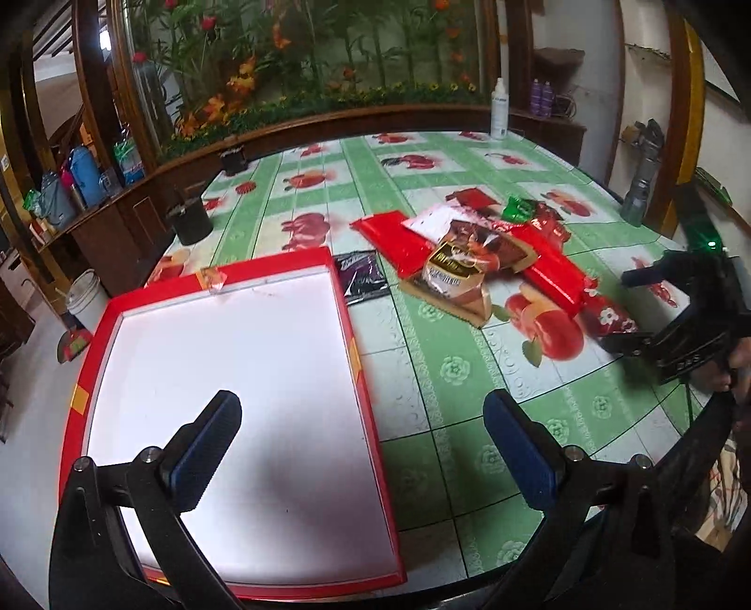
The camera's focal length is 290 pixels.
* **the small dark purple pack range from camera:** 10.0 inches
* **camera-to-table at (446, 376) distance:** 7.5 inches
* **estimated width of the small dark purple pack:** 1.6 inches
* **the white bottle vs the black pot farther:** the white bottle
